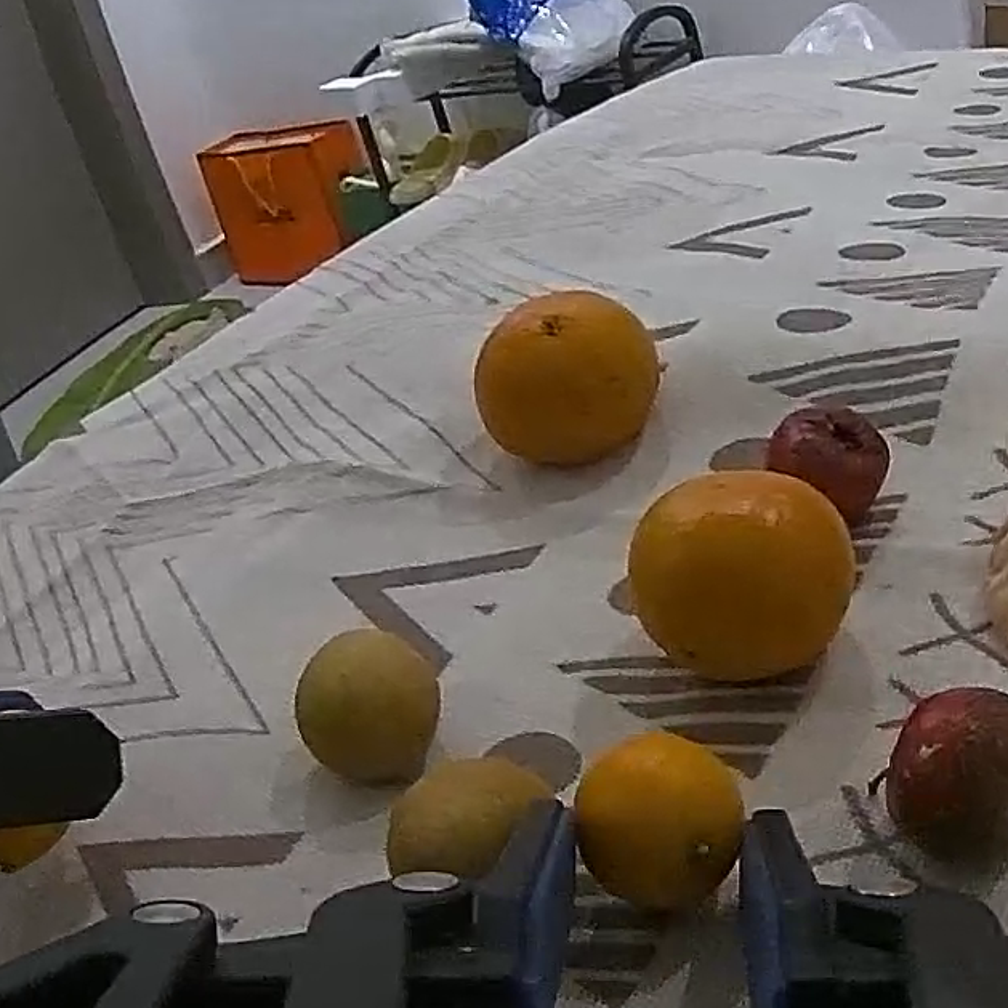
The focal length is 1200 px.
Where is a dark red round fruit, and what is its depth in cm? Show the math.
Location: (965, 778)
Endpoints: (940, 855), (995, 691)
Apparent span = √((995 - 940)² + (855 - 691)²) = 173 px
True span ≈ 2.4 cm
Distance from the camera = focal length · true span / apparent span = 1200 · 2.4 / 173 = 16.6 cm
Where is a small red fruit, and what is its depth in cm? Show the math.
Location: (822, 446)
Endpoints: (784, 420), (880, 487)
Apparent span = √((880 - 784)² + (487 - 420)²) = 117 px
True span ≈ 2.3 cm
Distance from the camera = focal length · true span / apparent span = 1200 · 2.3 / 117 = 23.6 cm
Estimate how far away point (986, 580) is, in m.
0.209
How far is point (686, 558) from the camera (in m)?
0.195
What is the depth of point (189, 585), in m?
0.271
